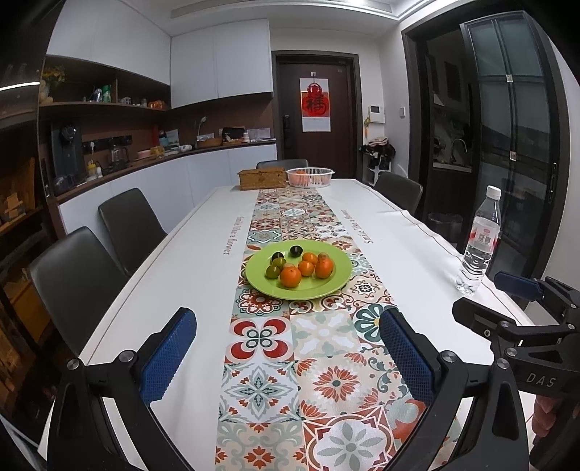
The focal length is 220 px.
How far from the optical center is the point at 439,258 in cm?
47.7

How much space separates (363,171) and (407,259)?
2174 millimetres

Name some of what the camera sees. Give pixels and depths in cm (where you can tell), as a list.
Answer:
- green plate (337, 286): 38.6 cm
- white basket (310, 176): 110.9 cm
- clear water bottle (480, 241)
- wicker box (261, 178): 116.5 cm

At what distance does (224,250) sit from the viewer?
580mm

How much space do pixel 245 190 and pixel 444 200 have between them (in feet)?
6.961

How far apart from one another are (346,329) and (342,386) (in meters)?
0.100

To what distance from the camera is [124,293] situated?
40.8cm

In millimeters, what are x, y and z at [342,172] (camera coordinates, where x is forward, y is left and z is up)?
(2563, -666, 897)

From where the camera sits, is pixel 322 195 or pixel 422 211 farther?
pixel 422 211

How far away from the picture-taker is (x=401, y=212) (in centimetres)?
76.4

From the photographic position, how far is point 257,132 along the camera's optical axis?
2.096m

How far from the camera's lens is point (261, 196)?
103.2 cm

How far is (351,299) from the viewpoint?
38.3 centimetres

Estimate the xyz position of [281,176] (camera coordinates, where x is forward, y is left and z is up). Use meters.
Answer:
(1.163, 0.032, 0.377)

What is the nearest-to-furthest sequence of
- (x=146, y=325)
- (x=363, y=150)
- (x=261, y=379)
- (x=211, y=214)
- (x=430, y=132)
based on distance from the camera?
(x=261, y=379) → (x=146, y=325) → (x=211, y=214) → (x=430, y=132) → (x=363, y=150)

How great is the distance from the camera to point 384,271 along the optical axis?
17.74 inches

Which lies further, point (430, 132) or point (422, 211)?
point (422, 211)

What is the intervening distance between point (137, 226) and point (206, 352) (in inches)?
39.59
